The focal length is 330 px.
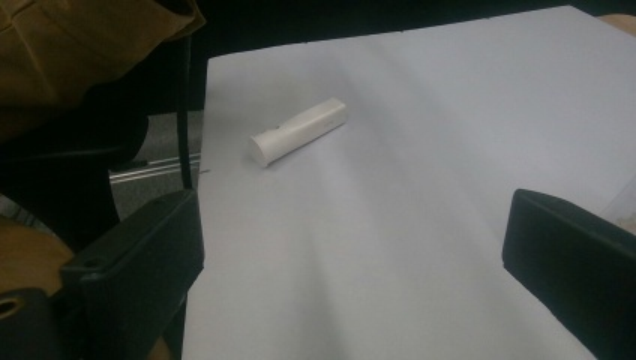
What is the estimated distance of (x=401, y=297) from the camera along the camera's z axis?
0.185m

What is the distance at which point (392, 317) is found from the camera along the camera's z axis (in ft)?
0.585

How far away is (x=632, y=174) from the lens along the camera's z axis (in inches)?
9.44

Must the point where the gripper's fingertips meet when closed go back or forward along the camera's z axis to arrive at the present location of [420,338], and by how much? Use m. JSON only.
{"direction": "forward", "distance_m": 0.058}

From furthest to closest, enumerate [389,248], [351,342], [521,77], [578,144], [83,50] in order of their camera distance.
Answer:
[521,77] → [578,144] → [83,50] → [389,248] → [351,342]

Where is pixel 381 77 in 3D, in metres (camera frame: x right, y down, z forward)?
(0.069, -0.111, 0.349)

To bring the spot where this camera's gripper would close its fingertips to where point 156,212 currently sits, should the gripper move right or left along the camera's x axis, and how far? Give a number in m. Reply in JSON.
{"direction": "left", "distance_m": 0.047}

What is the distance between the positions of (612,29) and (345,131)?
38.9cm

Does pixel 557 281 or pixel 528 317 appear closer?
pixel 557 281

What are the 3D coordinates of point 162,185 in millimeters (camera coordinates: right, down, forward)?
(-558, 15, 1172)

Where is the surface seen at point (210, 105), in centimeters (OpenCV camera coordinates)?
(-10.7, -7.6, 32.8)

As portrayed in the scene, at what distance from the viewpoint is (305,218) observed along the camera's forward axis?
8.95 inches

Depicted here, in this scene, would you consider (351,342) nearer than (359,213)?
Yes

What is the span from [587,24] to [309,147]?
416 millimetres

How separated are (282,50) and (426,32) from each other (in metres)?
0.188

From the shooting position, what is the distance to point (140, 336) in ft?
0.209

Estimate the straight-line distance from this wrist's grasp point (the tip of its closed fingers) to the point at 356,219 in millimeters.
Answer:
115

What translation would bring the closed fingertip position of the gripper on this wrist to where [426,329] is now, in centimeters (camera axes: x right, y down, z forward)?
(4.9, 7.1, 6.1)

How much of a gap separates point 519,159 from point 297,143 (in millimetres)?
177

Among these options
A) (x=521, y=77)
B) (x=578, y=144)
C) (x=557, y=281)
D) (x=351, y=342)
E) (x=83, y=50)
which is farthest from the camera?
(x=521, y=77)

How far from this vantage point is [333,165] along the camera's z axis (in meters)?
0.262

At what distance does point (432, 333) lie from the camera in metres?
0.171

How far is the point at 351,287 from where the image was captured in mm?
191

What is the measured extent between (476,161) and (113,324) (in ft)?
0.857

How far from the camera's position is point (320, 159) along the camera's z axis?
26.7 cm

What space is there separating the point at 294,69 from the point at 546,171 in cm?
26.4

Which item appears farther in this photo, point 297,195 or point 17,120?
point 17,120
